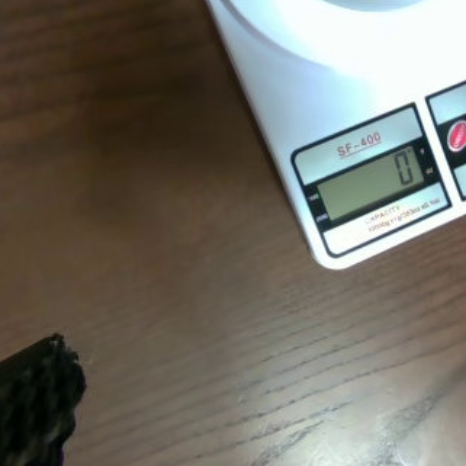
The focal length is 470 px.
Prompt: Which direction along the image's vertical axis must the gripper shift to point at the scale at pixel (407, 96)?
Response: Up, in the camera frame.

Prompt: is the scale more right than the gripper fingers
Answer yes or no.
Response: Yes.

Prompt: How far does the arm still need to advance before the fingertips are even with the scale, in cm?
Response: Around 15.9cm to go.

